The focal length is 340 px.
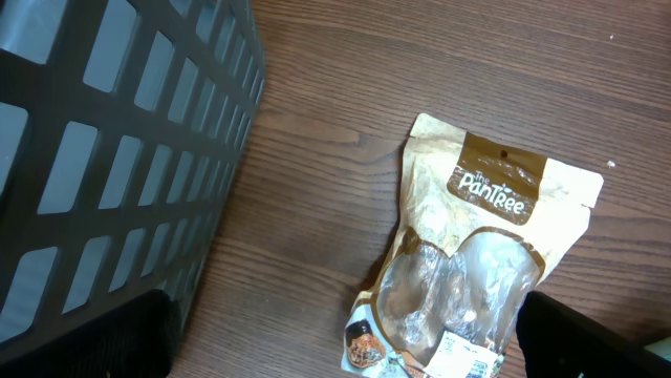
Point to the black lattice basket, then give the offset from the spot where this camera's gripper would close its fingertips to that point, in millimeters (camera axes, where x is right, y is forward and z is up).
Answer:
[105,125], offset (-79, 21, 56)

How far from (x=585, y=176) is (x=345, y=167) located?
0.207 meters

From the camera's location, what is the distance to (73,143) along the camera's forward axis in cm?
10.5

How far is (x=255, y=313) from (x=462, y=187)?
0.694 feet

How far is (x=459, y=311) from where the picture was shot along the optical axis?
268mm

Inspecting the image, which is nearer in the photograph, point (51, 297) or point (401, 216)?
point (51, 297)

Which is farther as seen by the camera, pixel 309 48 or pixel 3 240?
pixel 309 48

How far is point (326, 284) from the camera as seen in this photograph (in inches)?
12.00

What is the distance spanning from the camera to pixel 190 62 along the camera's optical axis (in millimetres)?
160

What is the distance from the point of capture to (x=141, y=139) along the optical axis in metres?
0.139

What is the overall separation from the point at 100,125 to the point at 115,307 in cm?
9.5

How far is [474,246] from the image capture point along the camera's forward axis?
272mm

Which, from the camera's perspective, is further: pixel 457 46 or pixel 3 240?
pixel 457 46

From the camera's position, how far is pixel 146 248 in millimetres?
175

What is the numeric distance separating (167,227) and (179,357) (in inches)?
7.19

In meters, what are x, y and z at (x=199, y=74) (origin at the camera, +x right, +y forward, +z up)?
(-0.070, 0.173, 0.060)

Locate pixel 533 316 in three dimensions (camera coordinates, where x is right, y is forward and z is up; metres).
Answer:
(0.050, 0.087, -0.032)

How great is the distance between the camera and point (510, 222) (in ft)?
0.901

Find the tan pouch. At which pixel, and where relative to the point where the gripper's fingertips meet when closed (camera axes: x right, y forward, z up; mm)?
(477, 261), offset (112, 176, -22)
